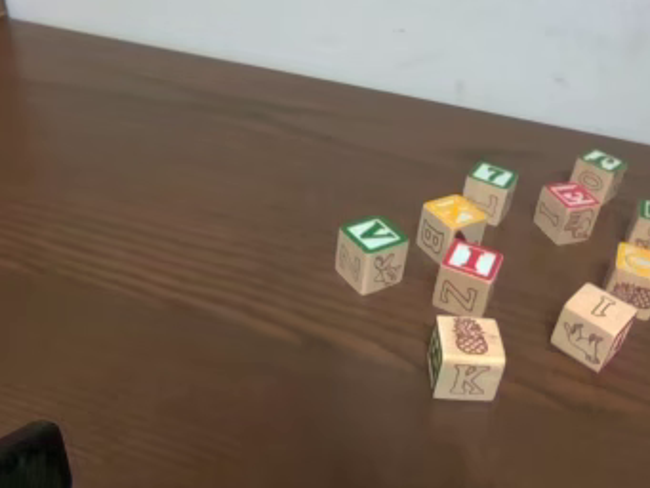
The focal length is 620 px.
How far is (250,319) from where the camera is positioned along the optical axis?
1.101 ft

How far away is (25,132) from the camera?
0.485 metres

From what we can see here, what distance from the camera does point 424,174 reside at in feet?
1.575

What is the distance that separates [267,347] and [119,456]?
0.087m

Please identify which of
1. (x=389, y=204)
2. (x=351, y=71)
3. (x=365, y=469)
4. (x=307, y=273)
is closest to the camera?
(x=365, y=469)

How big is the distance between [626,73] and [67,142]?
474mm

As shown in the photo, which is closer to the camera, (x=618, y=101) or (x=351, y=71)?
(x=618, y=101)

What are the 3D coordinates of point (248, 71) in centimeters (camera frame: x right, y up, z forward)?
(-7.4, 17.1, 62.0)

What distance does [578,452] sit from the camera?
279 mm

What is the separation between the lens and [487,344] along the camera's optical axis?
0.946 feet

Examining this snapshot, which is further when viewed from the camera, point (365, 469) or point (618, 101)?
point (618, 101)

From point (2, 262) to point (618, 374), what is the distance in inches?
13.57

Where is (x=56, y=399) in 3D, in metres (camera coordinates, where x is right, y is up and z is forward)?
(-0.120, -0.070, 0.286)

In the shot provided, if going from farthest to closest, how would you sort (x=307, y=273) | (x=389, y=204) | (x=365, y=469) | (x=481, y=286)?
(x=389, y=204) → (x=307, y=273) → (x=481, y=286) → (x=365, y=469)

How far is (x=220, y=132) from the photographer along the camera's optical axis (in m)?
0.511

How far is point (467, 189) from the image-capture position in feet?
1.388

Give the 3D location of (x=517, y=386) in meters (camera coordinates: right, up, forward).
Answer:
(0.098, -0.072, 0.309)

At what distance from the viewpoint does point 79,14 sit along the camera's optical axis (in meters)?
0.666

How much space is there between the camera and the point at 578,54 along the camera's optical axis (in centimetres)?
54.0

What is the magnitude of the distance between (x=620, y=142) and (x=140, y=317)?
0.458 m

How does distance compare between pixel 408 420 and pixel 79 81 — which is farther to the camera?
pixel 79 81

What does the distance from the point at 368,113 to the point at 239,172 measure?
0.159 m

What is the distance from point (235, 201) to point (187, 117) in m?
0.138
